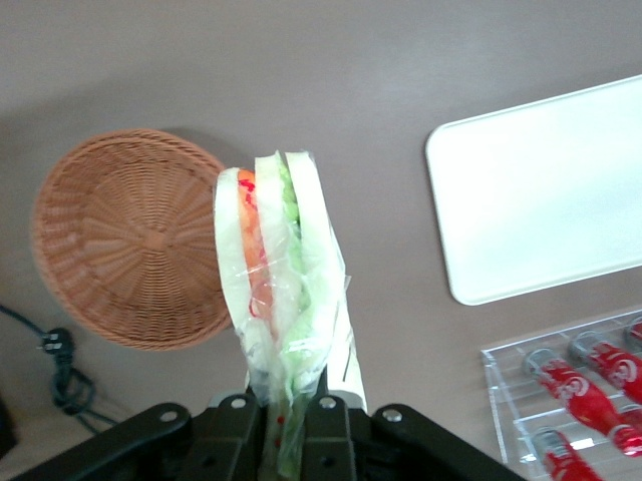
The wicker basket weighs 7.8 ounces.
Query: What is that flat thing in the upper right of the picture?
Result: A white tray.
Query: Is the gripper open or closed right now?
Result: Closed, holding the sandwich.
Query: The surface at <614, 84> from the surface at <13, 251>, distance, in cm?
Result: 85.7 centimeters
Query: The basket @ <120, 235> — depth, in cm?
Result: 53.8 centimeters
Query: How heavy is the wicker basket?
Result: The wicker basket weighs 7.8 ounces.
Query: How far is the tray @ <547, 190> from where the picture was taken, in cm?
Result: 54.3 centimeters
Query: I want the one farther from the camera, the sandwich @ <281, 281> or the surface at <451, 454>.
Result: The sandwich @ <281, 281>
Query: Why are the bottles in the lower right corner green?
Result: They're red, not green.
